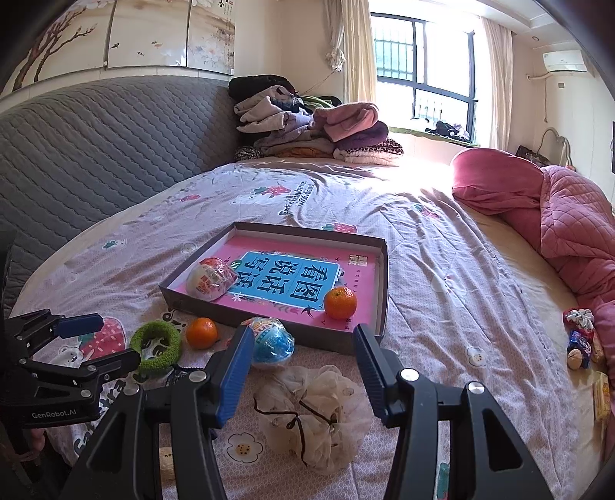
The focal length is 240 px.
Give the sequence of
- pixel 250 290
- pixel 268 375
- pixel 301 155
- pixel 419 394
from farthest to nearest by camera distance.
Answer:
pixel 301 155, pixel 250 290, pixel 268 375, pixel 419 394

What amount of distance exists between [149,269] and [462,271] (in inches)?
22.55

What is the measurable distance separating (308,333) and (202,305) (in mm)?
135

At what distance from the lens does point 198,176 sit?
0.89m

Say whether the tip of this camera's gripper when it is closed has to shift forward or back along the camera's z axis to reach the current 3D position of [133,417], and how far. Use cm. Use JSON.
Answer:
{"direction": "back", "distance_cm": 8.0}

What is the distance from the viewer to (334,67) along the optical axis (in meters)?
1.89

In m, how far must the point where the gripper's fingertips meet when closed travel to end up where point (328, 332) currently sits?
0.11

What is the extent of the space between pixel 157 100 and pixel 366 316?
115.5 centimetres

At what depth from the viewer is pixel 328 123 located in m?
1.10

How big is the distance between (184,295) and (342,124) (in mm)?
1173

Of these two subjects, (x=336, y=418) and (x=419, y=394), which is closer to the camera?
(x=419, y=394)

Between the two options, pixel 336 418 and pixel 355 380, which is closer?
pixel 336 418

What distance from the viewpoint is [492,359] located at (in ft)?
0.68

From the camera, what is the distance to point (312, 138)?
1218mm

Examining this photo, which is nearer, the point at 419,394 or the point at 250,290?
the point at 419,394

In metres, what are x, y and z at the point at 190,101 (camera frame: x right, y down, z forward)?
(-0.588, -0.858, 0.874)

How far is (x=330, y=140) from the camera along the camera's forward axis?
118.3cm

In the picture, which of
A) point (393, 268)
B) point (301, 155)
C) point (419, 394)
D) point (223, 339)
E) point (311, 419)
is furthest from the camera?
point (301, 155)

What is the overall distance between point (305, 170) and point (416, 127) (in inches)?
96.68

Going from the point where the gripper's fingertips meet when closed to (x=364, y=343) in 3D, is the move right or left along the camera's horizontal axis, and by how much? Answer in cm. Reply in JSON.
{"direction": "right", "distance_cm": 2.6}

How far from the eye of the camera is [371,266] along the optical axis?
372 mm

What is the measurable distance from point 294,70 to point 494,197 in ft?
8.70

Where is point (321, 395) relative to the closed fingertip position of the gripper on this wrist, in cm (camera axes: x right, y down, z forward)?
(1.1, 5.6, 2.6)

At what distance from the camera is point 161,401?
0.06 m

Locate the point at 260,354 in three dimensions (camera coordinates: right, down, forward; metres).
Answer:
(-0.040, 0.074, 0.195)

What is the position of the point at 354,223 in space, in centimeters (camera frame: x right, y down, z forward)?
(11.1, -10.1, 51.2)

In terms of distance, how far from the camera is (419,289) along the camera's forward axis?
33.0 centimetres
